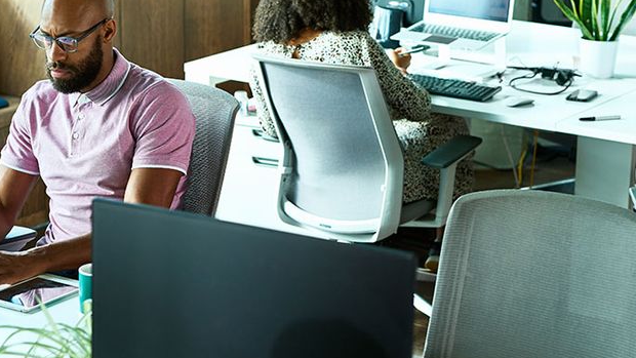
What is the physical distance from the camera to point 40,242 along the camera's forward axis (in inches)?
138

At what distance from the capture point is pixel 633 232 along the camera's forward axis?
277cm

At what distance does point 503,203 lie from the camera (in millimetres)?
2862

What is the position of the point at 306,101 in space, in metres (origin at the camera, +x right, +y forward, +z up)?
(-0.04, 4.20, 0.23)

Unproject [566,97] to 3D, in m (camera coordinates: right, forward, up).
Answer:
(0.84, 4.72, 0.27)

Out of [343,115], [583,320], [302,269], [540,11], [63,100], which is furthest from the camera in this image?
[540,11]

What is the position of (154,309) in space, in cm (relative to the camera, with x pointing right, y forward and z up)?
(-24, 207, -19)

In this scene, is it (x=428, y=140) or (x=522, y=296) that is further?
(x=428, y=140)

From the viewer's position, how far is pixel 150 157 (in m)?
3.25

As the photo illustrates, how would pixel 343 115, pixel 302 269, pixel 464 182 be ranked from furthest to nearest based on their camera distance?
1. pixel 464 182
2. pixel 343 115
3. pixel 302 269

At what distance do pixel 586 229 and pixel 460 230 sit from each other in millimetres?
254

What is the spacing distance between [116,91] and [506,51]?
2396 mm

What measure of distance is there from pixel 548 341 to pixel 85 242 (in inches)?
43.3

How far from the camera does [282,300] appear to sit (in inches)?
77.5

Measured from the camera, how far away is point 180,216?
203 cm

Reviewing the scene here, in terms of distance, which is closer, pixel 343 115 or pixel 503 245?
pixel 503 245

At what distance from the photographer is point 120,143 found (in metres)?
3.30

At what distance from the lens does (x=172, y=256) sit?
2.04 m

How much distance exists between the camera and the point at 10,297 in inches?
125

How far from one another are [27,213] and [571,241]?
3536 mm

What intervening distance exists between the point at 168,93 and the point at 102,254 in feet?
4.08

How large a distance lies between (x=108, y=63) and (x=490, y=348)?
1167 mm

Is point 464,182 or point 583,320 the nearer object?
point 583,320
